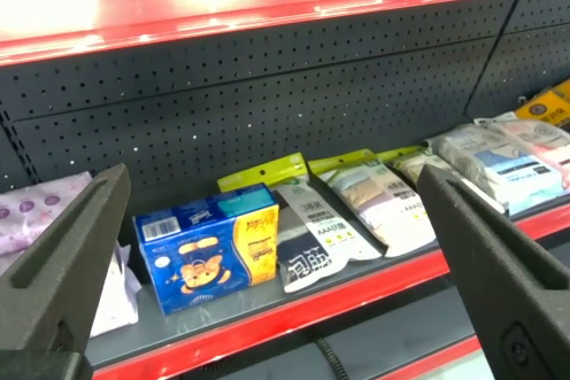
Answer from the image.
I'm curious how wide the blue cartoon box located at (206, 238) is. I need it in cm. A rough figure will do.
16 cm
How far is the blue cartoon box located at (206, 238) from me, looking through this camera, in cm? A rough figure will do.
Depth: 42 cm.
